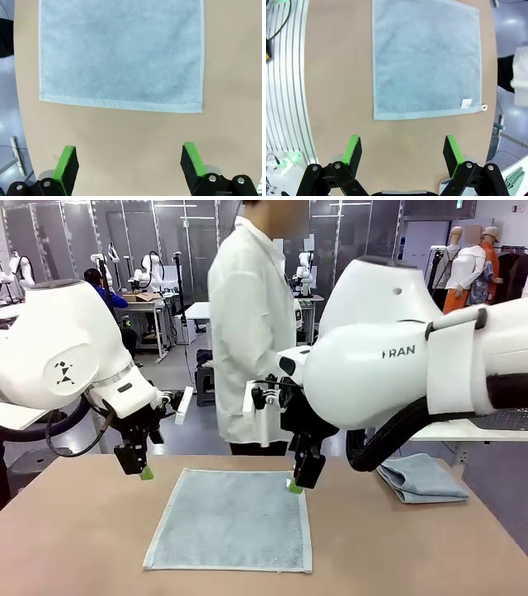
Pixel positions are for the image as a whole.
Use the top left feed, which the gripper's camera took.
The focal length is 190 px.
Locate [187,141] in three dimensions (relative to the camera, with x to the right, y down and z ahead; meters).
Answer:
(0.108, 0.083, 0.344)

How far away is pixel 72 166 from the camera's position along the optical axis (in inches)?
4.79

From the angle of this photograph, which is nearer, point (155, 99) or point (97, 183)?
point (155, 99)

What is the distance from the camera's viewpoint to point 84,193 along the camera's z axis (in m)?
0.443

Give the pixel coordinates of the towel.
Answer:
(120,37)

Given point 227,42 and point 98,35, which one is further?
point 98,35

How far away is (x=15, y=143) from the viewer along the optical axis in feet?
5.578

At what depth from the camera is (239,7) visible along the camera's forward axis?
0.262 m

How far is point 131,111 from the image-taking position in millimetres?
355

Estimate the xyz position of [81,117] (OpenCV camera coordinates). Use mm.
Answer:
(-105, 41, 385)

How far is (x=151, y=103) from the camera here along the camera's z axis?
342mm

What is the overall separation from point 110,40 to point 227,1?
0.223 meters

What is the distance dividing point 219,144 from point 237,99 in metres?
0.093

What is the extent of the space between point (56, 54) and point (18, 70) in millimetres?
126

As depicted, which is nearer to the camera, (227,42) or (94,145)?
(227,42)

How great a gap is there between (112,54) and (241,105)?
257mm

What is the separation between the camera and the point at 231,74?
295 millimetres

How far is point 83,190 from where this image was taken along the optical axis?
44.1cm
